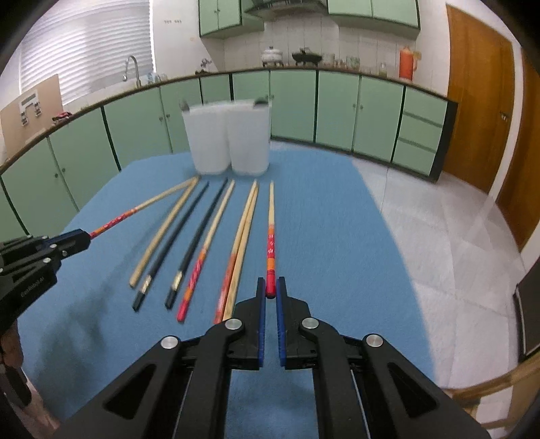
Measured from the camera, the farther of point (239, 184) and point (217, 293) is point (239, 184).
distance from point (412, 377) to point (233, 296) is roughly 164mm
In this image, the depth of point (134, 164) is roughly 474mm.
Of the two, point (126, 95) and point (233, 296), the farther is point (126, 95).
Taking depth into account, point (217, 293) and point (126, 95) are 1596mm apart.
